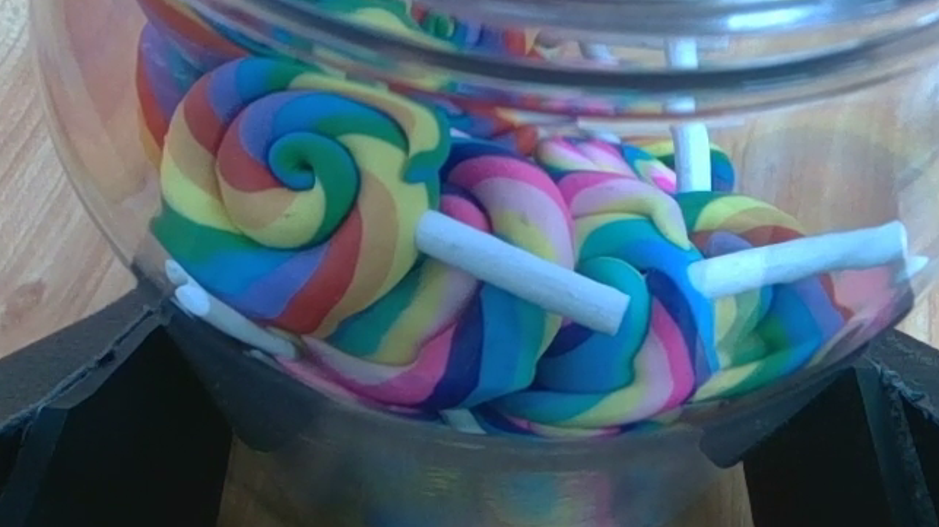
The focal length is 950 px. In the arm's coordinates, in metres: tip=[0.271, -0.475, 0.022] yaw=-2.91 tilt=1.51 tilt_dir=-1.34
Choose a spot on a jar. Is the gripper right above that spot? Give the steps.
Jar: pixel (530, 114)
Going straight down, the gripper lands at: (489, 297)
Gap right in the image ≈ 0.002 m
Gap up in the image ≈ -0.026 m (measured in the arm's xy plane; from this camera angle, the point appears above the landing spot)
Image right, in the arm's axes = (cos(yaw), sin(yaw)) = (cos(-2.91), sin(-2.91)) = (-0.973, -0.230)
Image up, in the arm's axes = (-sin(yaw), cos(yaw)) = (0.230, -0.973)
Move = gap right × image right + gap up × image up = 0.002 × (-0.973, -0.230) + (-0.026) × (0.230, -0.973) = (-0.008, 0.025) m
New position = tip + move = (0.271, -0.475) + (-0.008, 0.025) = (0.263, -0.450) m
Length of the move = √((-0.008)² + 0.025²) = 0.026 m
Lined up (within 0.02 m)? 0.026 ≥ 0.02, so no
